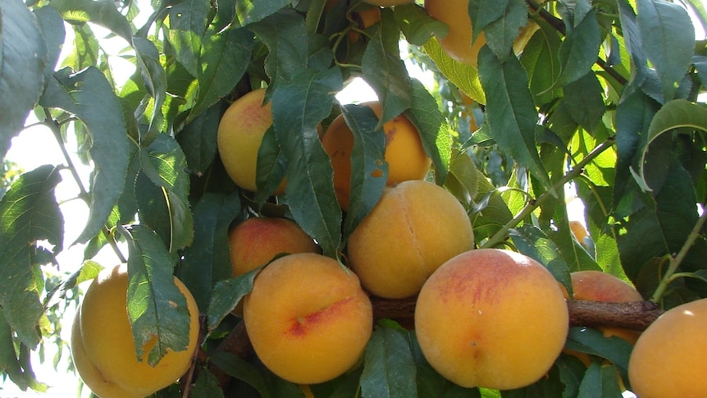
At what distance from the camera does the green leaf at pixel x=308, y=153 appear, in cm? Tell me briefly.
In this image, the depth of the green leaf at pixel x=308, y=153 is roughly 59.7 centimetres.
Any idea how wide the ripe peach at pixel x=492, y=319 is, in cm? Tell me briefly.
The ripe peach at pixel x=492, y=319 has a width of 7.4 centimetres.
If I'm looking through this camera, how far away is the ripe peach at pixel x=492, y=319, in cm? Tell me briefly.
The ripe peach at pixel x=492, y=319 appears at a camera distance of 54.9 centimetres.
